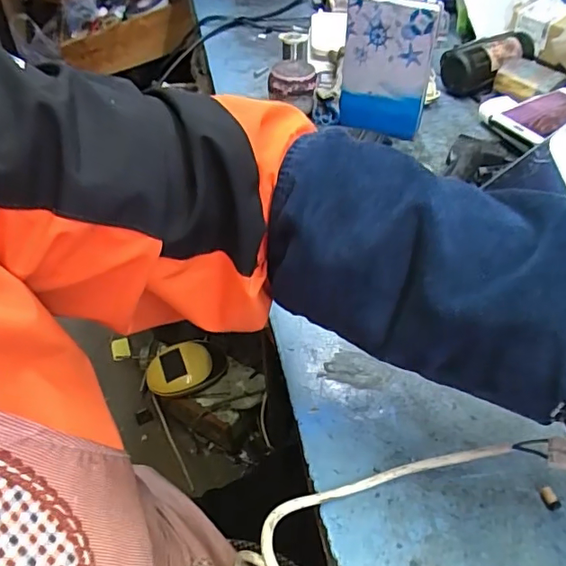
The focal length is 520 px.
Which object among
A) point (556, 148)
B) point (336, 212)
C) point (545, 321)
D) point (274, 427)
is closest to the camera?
point (545, 321)

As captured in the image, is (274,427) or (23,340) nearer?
(23,340)

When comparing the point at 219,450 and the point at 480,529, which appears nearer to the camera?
the point at 480,529

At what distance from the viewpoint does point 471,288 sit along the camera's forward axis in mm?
230

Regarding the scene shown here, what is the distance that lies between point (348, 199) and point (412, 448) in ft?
0.645

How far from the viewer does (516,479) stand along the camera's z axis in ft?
1.111

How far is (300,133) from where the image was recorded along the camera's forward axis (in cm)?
28.9

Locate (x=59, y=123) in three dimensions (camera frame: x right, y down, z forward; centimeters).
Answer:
(-8.7, -6.2, 21.5)

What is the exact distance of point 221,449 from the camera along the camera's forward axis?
1.213m

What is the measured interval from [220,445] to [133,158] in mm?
1075

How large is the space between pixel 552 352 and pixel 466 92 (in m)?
0.616

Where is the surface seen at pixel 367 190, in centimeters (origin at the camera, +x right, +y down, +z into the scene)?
(4.2, -4.5, 25.8)

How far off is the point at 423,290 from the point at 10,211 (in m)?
0.176

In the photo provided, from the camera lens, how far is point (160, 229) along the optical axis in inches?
9.67

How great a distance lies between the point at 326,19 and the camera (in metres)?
0.865

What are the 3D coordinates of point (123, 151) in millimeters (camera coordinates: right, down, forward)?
(-69, -57, 237)

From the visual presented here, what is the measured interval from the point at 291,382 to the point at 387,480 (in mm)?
105

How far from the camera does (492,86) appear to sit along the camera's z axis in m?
0.732

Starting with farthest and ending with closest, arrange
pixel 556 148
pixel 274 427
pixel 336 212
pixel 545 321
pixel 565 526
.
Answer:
pixel 274 427
pixel 556 148
pixel 565 526
pixel 336 212
pixel 545 321

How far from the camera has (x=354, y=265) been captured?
25.4 centimetres

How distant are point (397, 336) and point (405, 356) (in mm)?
13

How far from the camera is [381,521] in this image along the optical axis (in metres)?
0.319

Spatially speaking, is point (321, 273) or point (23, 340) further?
point (321, 273)
